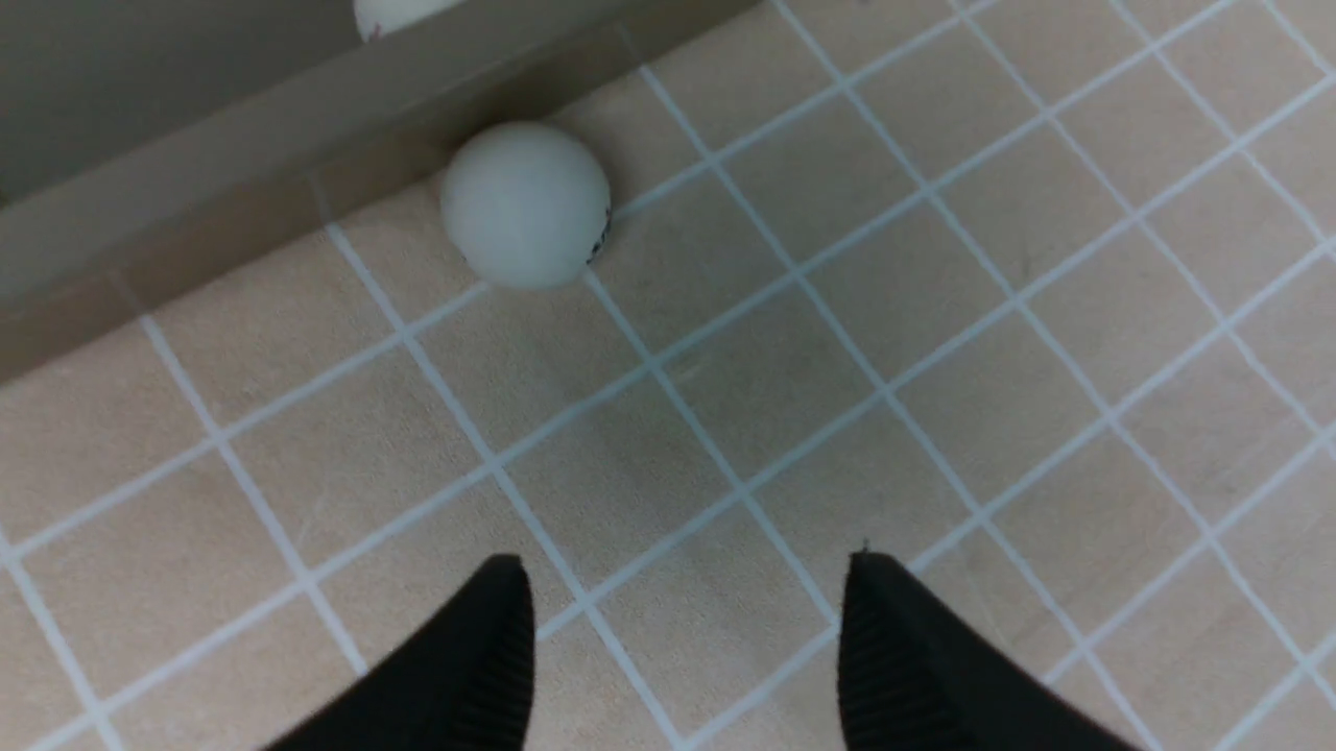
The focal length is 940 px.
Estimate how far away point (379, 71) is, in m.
0.152
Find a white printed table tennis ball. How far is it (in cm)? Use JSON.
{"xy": [526, 196], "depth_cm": 20.9}
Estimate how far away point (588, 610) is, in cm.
21.9
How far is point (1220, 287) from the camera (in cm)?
27.4
